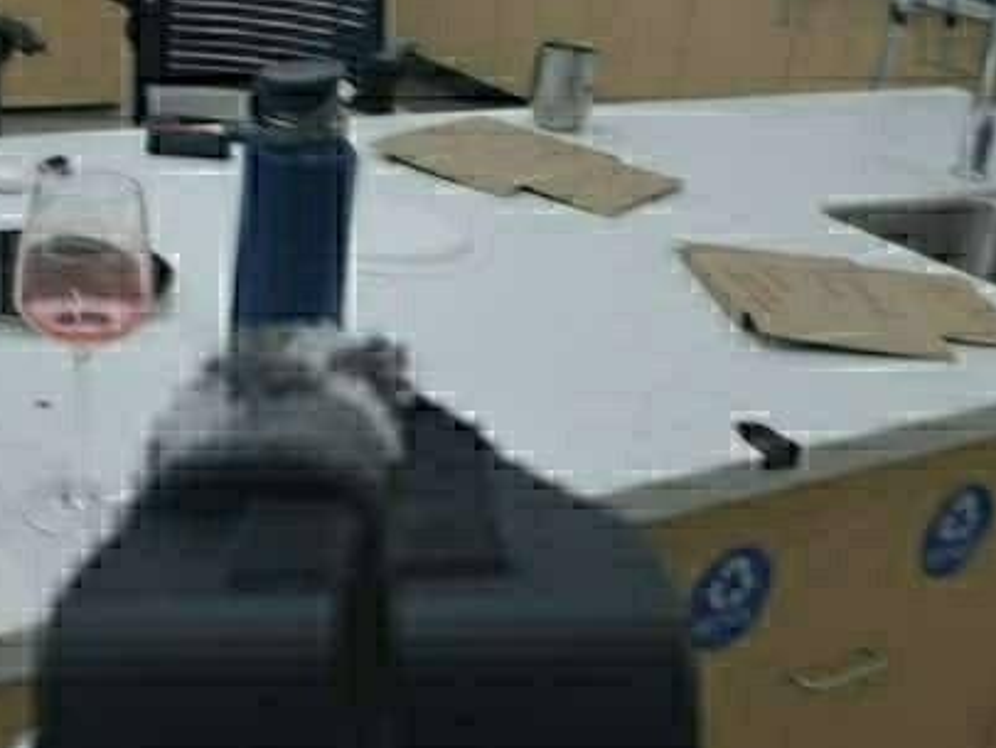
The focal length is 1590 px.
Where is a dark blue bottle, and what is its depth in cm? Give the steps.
Position in the image: (296, 202)
Opposite edges: (244, 193), (350, 202)
Size in the image = √((350 - 244)² + (202 - 193)²) = 106 px
True size ≈ 7.6 cm
Depth = focal length × true size / size in the image = 1590 × 7.6 / 106 = 114.0 cm
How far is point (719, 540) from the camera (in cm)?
123.3
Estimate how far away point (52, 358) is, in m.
1.203
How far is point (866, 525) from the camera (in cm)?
135.2
